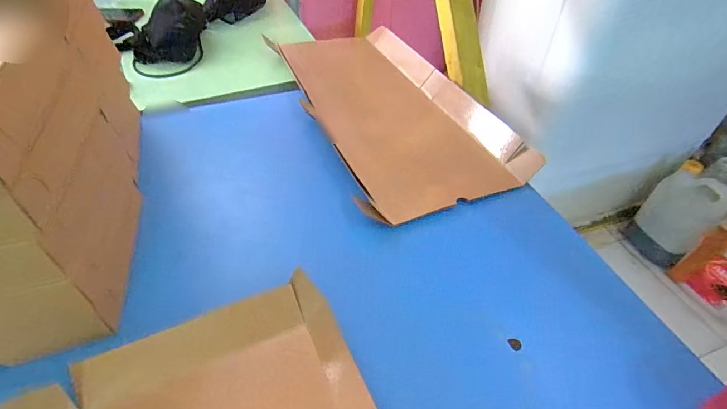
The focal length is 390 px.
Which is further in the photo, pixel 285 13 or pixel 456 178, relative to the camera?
pixel 285 13

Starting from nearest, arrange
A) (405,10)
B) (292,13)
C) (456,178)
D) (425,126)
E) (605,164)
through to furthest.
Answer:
(456,178) < (425,126) < (292,13) < (405,10) < (605,164)

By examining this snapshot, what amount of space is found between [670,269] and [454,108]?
1.064 m

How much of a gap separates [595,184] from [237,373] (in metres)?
1.425

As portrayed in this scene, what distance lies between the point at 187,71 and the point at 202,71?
34 millimetres

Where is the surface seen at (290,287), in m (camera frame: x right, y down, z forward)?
(-0.082, 0.093, 0.439)

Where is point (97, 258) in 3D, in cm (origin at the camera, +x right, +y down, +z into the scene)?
(-28.1, 5.7, 41.5)

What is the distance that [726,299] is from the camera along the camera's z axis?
1.184m

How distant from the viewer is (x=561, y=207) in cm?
148.4

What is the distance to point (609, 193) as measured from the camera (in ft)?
4.616

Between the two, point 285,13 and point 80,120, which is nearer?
point 80,120

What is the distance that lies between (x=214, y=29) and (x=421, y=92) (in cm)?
57.9

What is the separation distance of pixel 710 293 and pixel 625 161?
18.76 inches

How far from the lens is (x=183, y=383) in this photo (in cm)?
38.6

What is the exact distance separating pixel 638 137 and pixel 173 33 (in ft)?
4.672

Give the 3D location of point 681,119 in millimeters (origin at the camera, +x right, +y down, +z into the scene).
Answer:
(1016, -272, 1259)

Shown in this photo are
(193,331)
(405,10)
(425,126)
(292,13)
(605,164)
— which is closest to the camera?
(193,331)

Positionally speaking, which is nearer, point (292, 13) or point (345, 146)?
point (345, 146)

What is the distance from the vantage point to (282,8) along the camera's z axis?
3.585ft

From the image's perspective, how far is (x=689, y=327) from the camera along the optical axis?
1.315 m

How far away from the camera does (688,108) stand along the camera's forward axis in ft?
4.059

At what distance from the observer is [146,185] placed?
0.566 m

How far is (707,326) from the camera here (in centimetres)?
125.5
